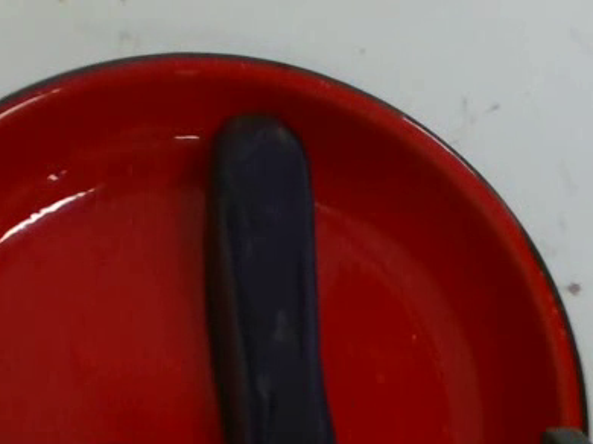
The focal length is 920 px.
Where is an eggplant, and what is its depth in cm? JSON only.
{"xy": [269, 342], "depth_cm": 28.1}
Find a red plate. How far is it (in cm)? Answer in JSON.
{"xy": [44, 374], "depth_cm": 31.2}
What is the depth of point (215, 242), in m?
0.30
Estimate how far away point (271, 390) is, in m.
0.28
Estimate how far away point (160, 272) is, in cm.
32.6
